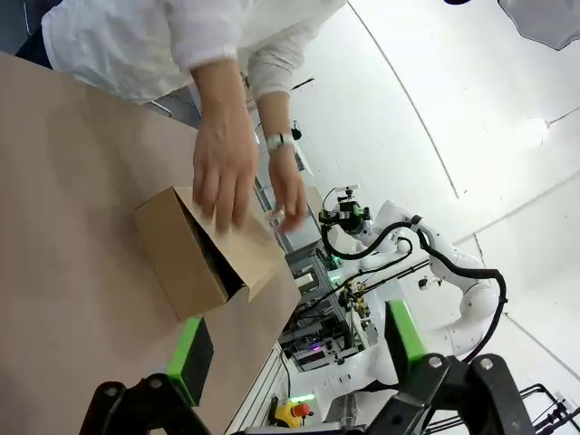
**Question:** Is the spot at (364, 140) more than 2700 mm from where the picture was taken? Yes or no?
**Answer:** yes

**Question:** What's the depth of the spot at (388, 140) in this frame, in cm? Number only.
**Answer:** 404.8

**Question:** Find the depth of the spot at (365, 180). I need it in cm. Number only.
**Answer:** 415.7

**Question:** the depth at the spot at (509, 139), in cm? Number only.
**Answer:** 372.1

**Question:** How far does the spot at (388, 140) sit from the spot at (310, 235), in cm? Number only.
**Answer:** 158.8

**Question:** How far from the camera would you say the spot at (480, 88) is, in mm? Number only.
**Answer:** 3719

